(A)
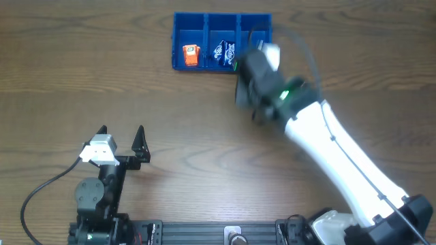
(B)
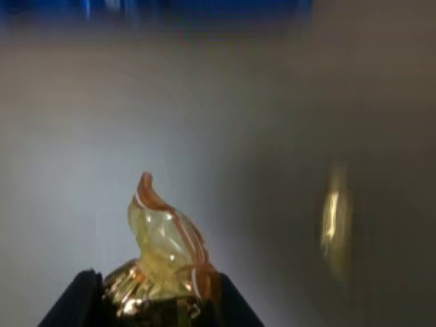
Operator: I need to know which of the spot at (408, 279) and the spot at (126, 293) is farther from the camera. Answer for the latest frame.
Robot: the spot at (408, 279)
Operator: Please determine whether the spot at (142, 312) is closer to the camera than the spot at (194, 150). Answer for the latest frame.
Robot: yes
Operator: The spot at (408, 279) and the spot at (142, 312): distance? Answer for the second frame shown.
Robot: 26.9 centimeters
